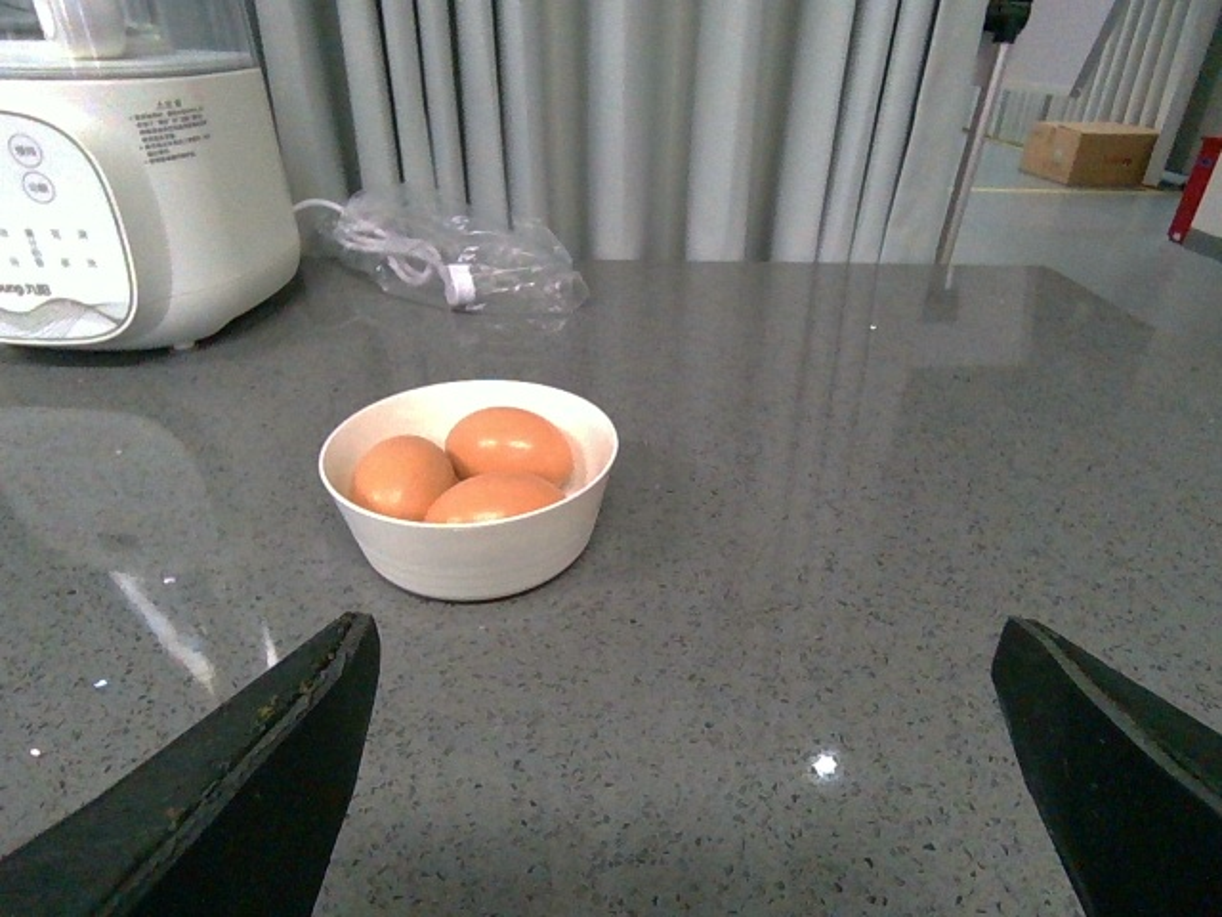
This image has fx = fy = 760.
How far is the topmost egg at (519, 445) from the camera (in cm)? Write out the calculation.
Real size ~ 5.6 cm
Edge pixels: (447, 439), (573, 451)
Size in the image = sqrt((573 - 447)**2 + (451 - 439)**2) = 127 px
Distance from the camera = focal length * real size / size in the image = 760 * 5.6 / 127 = 33.5 cm
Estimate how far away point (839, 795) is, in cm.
22.4
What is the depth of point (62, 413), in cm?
43.6
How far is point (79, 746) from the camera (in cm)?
23.7
